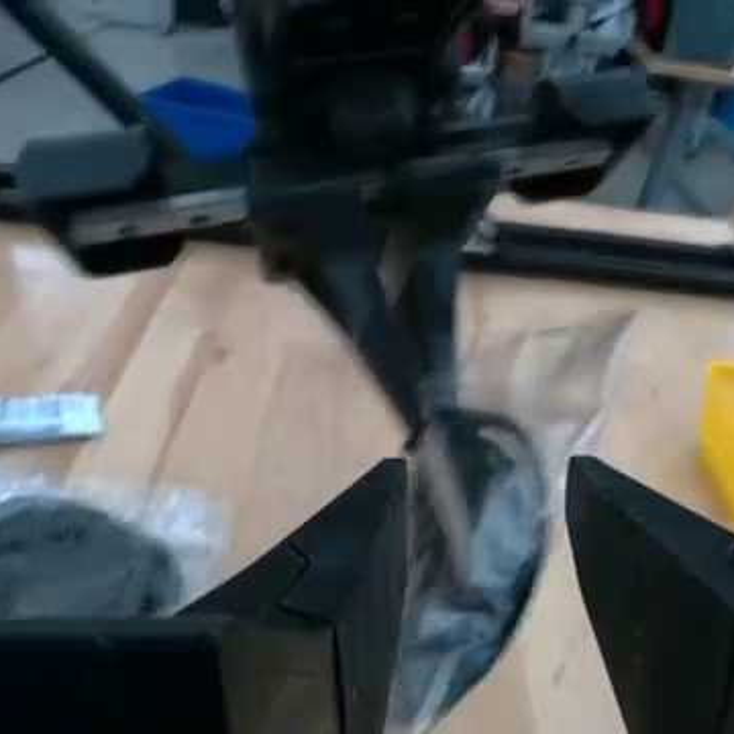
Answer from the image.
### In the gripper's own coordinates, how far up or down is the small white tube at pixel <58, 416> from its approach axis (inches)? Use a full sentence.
In the tool frame, the vertical correction needed to align with the small white tube at pixel <58, 416> is 3.8 in down.

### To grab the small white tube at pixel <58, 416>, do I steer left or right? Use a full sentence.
Relative to the gripper, the small white tube at pixel <58, 416> is on the left.

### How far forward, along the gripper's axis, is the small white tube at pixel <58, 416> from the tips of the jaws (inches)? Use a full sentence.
Ignoring sideways offset, the small white tube at pixel <58, 416> is ahead of the fingertips along the tool axis by 9.3 in.

